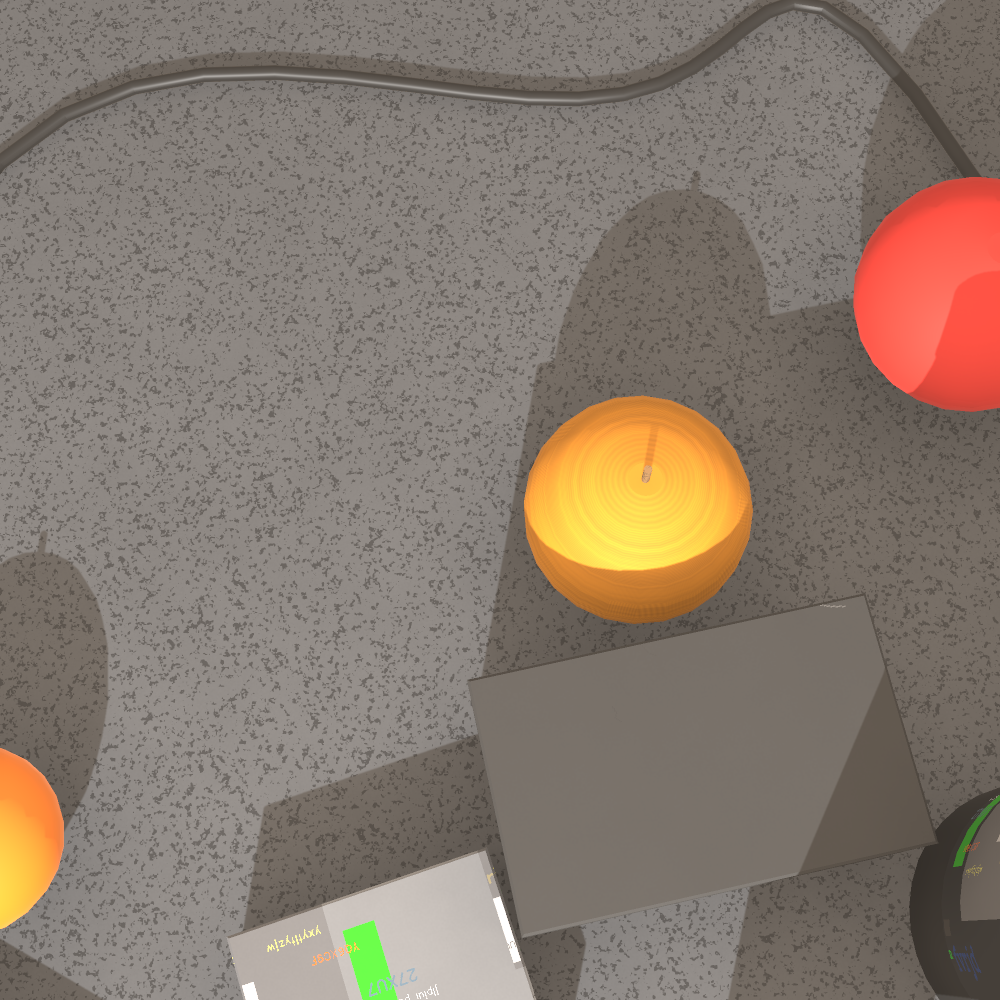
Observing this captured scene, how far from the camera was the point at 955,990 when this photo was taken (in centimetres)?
46.4

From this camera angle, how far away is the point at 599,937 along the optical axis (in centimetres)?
49.6

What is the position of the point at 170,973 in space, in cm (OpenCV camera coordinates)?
(-10.7, 15.4, 49.4)

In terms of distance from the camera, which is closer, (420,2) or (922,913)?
(922,913)

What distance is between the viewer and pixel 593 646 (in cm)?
52.3

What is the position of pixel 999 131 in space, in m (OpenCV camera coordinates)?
(0.190, -0.140, 0.576)

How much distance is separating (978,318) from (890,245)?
39 millimetres

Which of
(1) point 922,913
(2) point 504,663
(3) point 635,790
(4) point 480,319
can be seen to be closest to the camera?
(3) point 635,790

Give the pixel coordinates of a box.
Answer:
(697, 764)

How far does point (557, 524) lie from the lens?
1.561ft

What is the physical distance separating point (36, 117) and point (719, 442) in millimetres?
297

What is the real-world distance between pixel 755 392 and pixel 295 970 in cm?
25.4

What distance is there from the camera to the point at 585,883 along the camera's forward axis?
1.402 feet

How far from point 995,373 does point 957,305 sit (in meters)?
0.03

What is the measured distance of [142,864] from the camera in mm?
504

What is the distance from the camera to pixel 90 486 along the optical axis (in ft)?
1.78

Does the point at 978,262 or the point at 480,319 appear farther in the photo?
the point at 480,319

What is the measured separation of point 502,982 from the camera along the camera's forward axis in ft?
1.53
